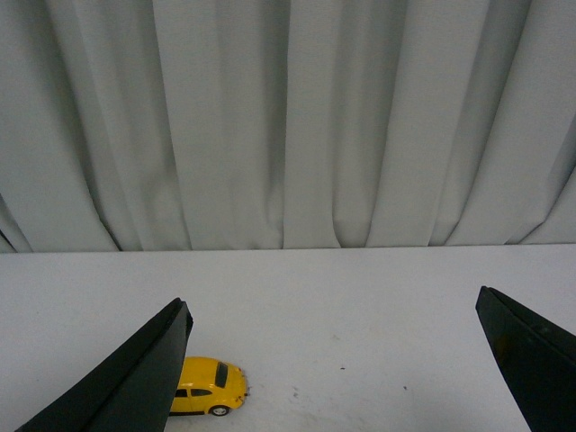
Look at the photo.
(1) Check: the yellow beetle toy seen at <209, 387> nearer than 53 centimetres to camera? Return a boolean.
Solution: True
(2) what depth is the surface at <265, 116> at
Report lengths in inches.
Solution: About 17.2 inches.
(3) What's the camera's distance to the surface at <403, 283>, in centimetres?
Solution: About 49.7 centimetres.
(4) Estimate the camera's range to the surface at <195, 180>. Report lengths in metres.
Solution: About 0.478 metres.
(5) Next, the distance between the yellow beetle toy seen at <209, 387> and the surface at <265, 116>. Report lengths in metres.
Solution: ~0.304 metres
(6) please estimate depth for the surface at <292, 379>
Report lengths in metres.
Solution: Estimated at 0.372 metres.
